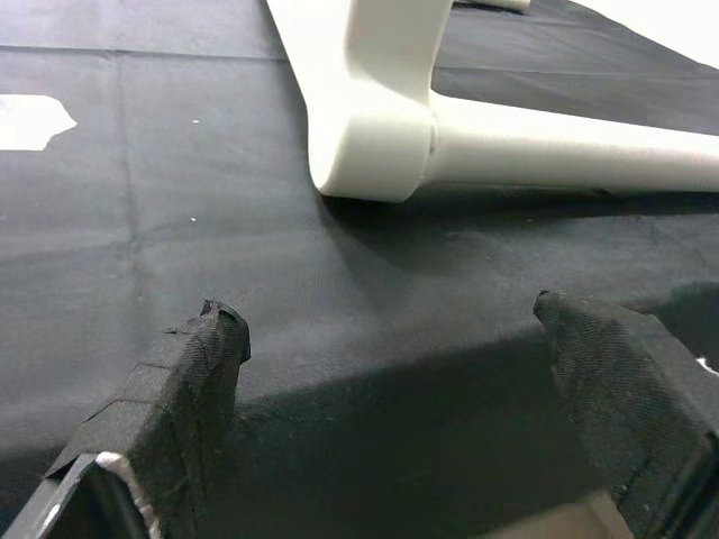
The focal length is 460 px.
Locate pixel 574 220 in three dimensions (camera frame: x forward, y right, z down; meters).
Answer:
(0.258, 0.120, -0.027)

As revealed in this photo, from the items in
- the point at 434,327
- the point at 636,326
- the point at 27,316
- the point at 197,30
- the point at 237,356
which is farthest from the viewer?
the point at 197,30

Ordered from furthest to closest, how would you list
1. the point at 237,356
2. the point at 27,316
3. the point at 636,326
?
the point at 27,316, the point at 237,356, the point at 636,326

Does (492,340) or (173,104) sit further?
(173,104)

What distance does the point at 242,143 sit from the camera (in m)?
0.246

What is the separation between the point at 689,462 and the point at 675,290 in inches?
8.05

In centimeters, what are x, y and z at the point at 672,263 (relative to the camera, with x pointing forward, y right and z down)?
(24.9, 16.9, -0.3)

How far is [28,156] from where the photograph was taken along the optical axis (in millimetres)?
200

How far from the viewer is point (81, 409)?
0.423 feet

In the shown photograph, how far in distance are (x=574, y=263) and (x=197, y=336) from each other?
7.91 inches

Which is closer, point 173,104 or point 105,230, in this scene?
point 105,230

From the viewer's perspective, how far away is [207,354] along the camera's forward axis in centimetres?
8.3

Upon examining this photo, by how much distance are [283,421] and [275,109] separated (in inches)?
8.13

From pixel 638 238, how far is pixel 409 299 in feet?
0.515

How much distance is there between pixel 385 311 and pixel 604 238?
0.146 meters

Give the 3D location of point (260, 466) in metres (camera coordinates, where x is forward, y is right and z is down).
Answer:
(0.134, -0.030, 0.058)

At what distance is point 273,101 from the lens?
0.291 metres

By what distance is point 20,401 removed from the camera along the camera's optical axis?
12.7 centimetres

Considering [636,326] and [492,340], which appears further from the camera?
[492,340]

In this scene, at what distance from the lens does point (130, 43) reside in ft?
1.000

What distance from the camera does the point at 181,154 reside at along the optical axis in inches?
8.94

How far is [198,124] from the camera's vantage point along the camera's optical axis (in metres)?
0.252
